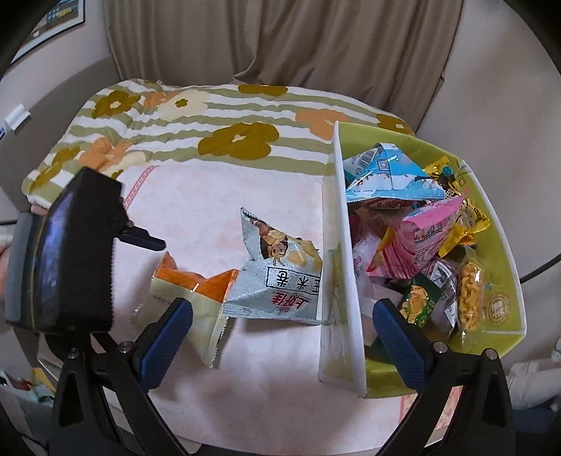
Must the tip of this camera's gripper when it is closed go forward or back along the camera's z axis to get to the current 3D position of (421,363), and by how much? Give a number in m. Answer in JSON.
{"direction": "back", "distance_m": 0.071}

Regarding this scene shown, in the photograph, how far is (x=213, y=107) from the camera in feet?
2.77

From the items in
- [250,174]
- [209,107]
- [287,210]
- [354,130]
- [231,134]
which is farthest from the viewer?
[209,107]

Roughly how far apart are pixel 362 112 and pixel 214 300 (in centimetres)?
114.3

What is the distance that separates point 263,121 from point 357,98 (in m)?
0.81

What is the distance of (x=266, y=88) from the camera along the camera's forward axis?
958mm

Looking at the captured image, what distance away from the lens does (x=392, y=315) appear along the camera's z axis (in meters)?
0.09

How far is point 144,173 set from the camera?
34.6cm

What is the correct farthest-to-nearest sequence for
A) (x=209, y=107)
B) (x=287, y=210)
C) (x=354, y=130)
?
(x=209, y=107), (x=287, y=210), (x=354, y=130)

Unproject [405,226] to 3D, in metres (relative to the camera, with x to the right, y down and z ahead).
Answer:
(0.104, -0.012, 0.160)

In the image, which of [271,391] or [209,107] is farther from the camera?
[209,107]

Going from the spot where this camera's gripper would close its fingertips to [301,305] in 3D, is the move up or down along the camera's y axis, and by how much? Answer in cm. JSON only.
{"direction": "down", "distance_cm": 2.9}

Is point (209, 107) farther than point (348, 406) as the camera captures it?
Yes

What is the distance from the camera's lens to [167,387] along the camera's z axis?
0.577 ft

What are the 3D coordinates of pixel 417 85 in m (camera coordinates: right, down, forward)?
(0.837, -0.950, 0.872)

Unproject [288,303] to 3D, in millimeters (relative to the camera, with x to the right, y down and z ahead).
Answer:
(7, 60, 197)

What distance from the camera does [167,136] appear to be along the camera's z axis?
0.71 meters

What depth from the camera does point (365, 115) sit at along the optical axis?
0.92 meters

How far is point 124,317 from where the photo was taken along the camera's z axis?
211mm

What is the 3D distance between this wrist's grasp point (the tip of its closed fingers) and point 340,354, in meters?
0.07

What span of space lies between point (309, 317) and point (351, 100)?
3.921ft

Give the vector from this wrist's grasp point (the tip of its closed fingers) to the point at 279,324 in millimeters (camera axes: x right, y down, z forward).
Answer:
(-3, 60, 104)

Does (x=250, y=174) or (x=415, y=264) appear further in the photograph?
(x=250, y=174)

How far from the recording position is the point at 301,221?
311mm

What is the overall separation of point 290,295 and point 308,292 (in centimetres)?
2.0

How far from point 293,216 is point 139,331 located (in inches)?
10.43

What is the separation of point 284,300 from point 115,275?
9.65 inches
